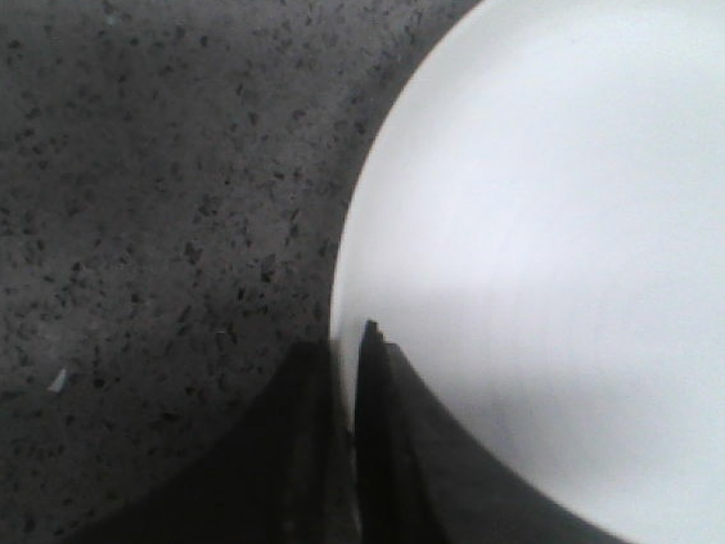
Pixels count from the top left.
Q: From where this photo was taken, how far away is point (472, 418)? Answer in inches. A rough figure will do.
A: around 6 inches
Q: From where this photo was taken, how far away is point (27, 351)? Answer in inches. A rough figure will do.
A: around 5 inches
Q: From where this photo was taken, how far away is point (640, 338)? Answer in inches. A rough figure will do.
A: around 6 inches
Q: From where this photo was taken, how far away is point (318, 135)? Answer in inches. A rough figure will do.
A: around 6 inches
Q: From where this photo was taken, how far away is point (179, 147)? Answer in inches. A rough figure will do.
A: around 5 inches
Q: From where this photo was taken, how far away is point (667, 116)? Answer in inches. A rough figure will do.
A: around 7 inches
